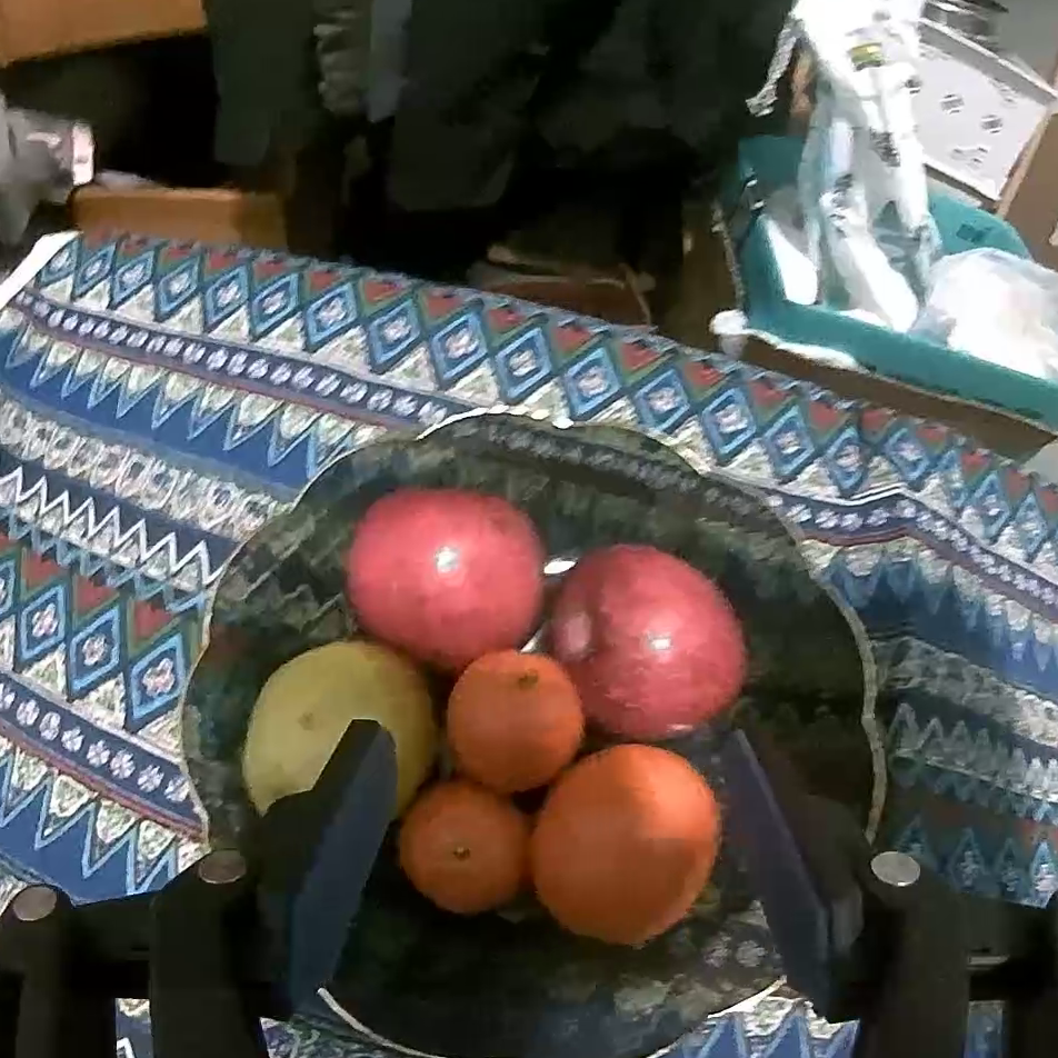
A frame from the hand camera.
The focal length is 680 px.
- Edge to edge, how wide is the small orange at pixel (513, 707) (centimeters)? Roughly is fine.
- My estimate is 4 cm.
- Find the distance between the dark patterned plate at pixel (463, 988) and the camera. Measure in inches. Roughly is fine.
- Roughly 8 in.
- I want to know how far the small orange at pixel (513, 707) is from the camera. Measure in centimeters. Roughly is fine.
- Somewhere near 21 cm.
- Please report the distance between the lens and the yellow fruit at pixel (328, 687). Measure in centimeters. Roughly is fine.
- 20 cm, roughly.
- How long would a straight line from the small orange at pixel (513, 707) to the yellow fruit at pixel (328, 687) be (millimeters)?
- ~58 mm
